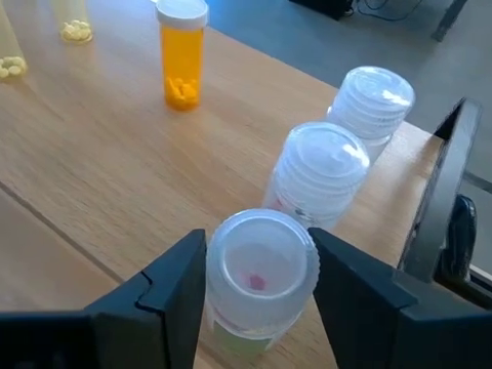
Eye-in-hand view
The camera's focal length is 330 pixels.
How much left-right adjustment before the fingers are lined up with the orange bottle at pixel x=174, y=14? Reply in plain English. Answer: The left/right gap between the gripper fingers and the orange bottle at pixel x=174, y=14 measures 3.8 cm to the left.
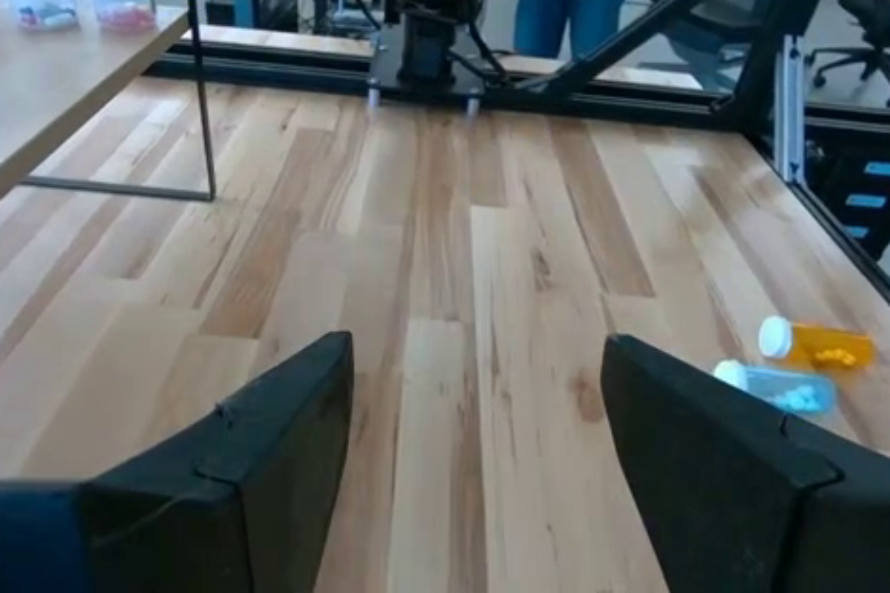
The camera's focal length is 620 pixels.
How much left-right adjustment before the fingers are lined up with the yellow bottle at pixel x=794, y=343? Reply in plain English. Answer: The left/right gap between the gripper fingers and the yellow bottle at pixel x=794, y=343 measures 21.5 cm to the right.
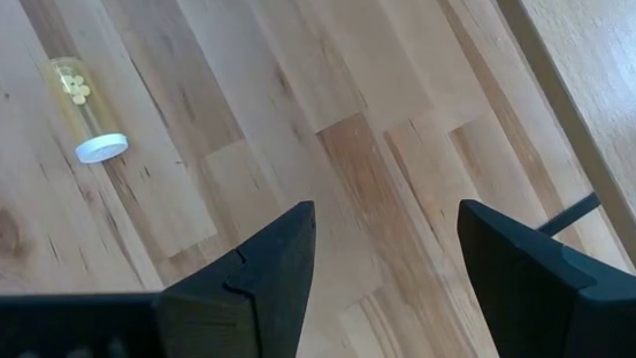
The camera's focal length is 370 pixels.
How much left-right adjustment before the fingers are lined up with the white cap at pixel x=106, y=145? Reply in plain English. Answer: The left/right gap between the gripper fingers and the white cap at pixel x=106, y=145 measures 16.3 cm to the left.
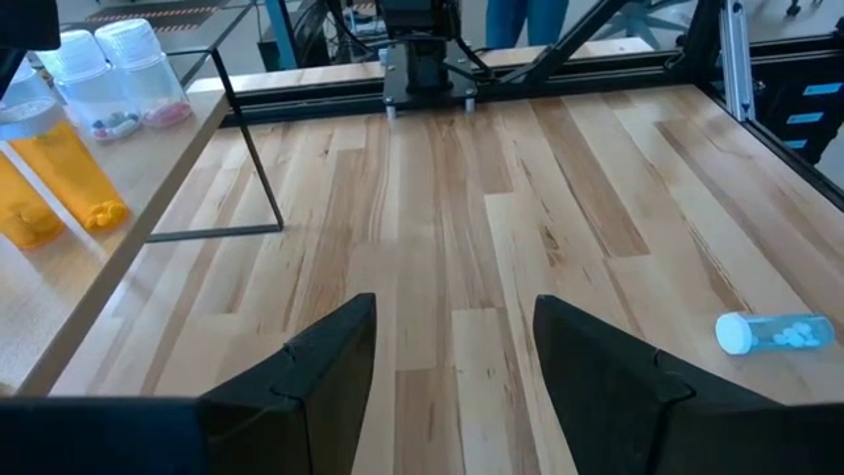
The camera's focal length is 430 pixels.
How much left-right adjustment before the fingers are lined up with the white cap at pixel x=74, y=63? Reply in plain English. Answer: The left/right gap between the gripper fingers and the white cap at pixel x=74, y=63 measures 22.4 cm to the left.
